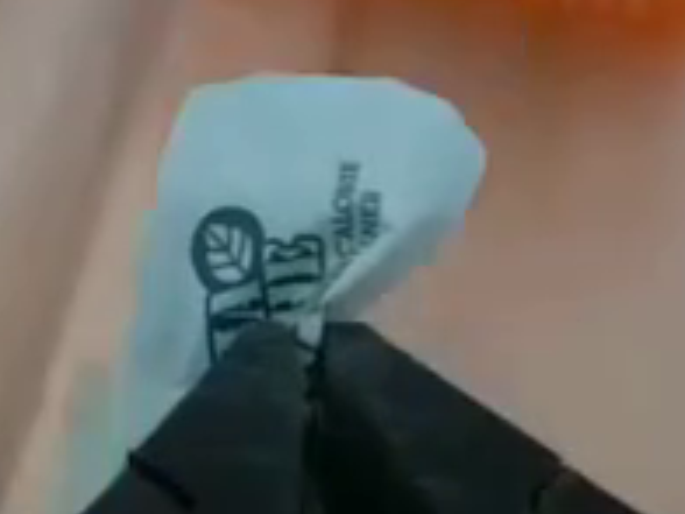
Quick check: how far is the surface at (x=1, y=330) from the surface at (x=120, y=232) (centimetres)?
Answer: 3 cm
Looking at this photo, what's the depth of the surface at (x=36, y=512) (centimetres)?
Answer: 19 cm
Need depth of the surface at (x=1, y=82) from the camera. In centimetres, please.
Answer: 26 cm
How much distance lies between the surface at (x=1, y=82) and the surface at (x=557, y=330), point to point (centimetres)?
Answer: 14 cm
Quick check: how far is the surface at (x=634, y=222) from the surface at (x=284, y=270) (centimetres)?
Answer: 15 cm
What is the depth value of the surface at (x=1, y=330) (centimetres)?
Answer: 21 cm
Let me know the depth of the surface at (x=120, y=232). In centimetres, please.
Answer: 23 cm
